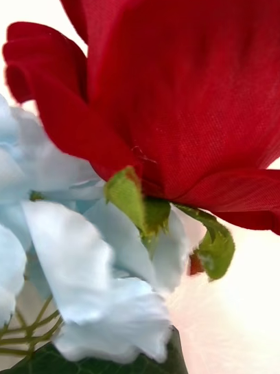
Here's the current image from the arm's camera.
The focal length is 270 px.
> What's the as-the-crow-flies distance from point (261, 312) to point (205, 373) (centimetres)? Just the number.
4.0
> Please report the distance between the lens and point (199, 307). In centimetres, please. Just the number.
12.7
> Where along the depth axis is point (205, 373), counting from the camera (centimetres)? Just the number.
12.5
